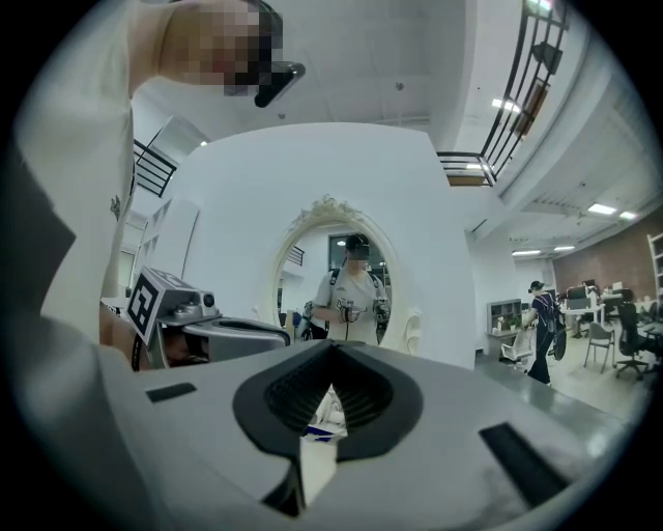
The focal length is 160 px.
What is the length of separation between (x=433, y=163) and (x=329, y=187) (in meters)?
0.48

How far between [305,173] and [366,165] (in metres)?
0.30

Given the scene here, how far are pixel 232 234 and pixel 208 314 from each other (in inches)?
30.71

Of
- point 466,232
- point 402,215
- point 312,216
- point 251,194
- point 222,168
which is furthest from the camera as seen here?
point 466,232

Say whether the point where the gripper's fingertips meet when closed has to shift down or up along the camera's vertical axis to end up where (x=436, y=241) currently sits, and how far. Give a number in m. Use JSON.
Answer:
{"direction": "up", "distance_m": 0.125}

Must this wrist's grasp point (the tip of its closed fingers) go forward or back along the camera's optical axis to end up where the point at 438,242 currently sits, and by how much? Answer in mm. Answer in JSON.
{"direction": "forward", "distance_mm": 367}

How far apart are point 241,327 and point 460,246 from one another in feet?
2.12

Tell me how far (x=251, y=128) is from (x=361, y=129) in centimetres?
456.6

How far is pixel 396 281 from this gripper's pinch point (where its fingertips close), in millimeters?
407

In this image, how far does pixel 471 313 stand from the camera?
0.40m

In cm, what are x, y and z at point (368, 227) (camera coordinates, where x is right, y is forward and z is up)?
(12.3, 52.4, 11.8)

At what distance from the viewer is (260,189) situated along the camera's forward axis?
805 millimetres

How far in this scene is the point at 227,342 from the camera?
11.9 centimetres

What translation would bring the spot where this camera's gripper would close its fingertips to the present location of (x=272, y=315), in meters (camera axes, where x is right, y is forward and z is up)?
(-0.236, 0.493, -0.167)

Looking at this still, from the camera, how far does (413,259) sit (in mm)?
472

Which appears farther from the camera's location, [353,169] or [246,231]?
[246,231]

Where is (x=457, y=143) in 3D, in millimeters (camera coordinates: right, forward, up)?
(3150, 2741, 2987)

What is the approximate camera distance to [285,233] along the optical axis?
2.071 ft

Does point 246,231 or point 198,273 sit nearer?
point 246,231

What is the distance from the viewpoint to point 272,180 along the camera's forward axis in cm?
78.7

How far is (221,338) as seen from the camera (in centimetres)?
11.8

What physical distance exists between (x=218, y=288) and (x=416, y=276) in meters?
0.94

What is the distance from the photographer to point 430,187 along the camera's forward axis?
53.0 centimetres

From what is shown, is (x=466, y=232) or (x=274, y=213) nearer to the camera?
(x=274, y=213)

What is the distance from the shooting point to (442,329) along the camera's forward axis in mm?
405

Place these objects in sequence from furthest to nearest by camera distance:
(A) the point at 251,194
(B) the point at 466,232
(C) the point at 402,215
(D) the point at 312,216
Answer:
1. (B) the point at 466,232
2. (A) the point at 251,194
3. (D) the point at 312,216
4. (C) the point at 402,215

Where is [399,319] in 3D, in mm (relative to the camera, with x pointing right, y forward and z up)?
(199, 431, -173)
